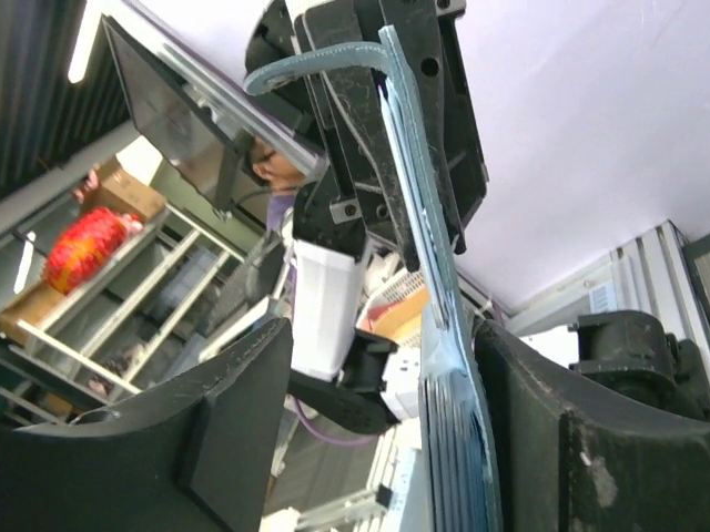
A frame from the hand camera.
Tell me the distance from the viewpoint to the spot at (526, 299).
784 mm
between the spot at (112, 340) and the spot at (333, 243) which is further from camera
the spot at (112, 340)
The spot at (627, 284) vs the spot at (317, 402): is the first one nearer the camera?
nope
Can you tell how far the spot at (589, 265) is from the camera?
700 mm
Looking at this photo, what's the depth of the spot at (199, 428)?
82 mm
